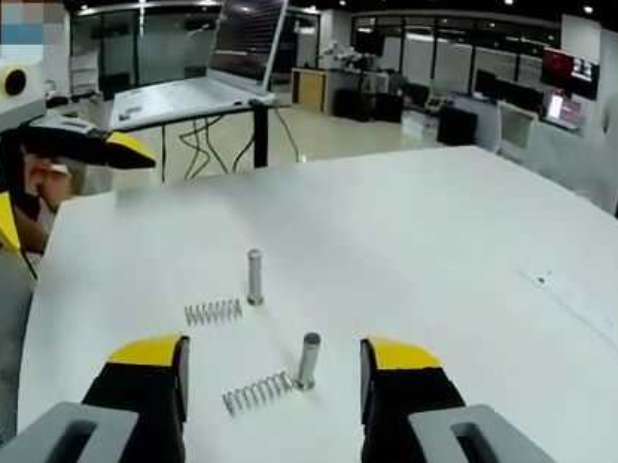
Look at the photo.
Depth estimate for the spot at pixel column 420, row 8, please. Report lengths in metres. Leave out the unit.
4.545
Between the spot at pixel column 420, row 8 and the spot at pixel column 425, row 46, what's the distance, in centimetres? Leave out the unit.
78.0
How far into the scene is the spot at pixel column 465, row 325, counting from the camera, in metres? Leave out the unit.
0.287
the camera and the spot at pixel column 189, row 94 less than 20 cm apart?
No
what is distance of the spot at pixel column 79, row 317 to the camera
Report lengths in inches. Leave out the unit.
9.3
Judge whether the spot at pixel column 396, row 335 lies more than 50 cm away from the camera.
No
